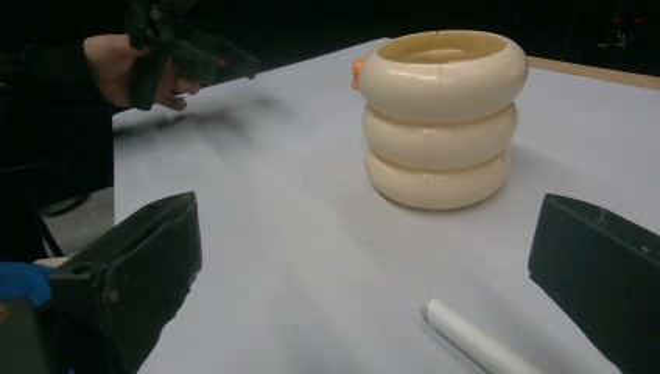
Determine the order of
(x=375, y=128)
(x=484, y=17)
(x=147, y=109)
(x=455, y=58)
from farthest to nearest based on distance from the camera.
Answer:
(x=484, y=17) → (x=147, y=109) → (x=455, y=58) → (x=375, y=128)

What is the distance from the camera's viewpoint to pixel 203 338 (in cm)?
17.9

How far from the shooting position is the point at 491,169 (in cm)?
21.7

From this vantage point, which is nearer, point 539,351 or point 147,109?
point 539,351

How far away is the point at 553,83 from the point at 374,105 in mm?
293

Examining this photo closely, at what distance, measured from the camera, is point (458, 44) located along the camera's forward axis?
0.800 ft

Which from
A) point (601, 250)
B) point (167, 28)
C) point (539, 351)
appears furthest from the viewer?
point (167, 28)

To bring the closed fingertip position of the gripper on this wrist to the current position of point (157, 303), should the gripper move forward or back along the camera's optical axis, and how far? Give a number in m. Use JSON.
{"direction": "back", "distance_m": 0.047}

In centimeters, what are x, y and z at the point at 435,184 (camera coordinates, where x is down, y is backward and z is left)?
(-0.1, -21.6, -6.8)

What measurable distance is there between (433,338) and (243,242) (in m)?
0.138

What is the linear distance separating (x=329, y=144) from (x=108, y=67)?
0.241 metres

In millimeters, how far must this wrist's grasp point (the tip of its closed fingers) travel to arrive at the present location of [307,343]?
94

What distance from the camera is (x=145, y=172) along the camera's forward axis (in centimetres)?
34.4

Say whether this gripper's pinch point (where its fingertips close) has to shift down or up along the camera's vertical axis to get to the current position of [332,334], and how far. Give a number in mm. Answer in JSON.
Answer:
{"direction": "down", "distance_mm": 68}

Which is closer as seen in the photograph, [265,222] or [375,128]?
[375,128]

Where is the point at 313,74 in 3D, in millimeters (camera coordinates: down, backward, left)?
(-178, -536, 25)

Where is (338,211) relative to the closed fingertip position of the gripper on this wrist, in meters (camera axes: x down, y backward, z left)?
(0.012, -0.138, 0.002)

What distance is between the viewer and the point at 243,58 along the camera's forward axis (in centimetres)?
39.2

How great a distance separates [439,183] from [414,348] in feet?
0.331

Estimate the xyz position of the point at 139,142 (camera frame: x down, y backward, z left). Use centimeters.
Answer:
(-5.4, -41.0, 23.1)

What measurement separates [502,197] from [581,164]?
0.075 m

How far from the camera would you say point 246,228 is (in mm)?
249

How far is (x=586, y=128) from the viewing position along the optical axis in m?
0.295

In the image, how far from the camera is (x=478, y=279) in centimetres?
18.6

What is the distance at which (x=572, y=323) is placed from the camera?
0.521 feet

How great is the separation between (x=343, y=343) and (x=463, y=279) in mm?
75

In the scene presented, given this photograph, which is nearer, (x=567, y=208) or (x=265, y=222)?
(x=567, y=208)
